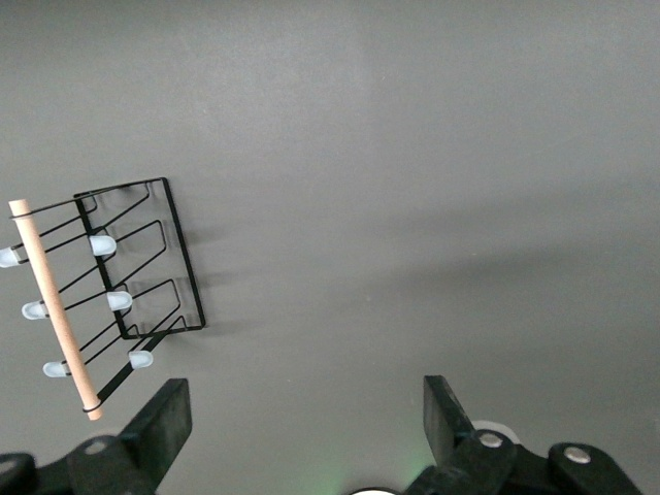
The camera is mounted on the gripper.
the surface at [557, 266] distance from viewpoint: 537 millimeters
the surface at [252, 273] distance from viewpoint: 568 millimeters
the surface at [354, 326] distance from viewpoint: 581 millimeters
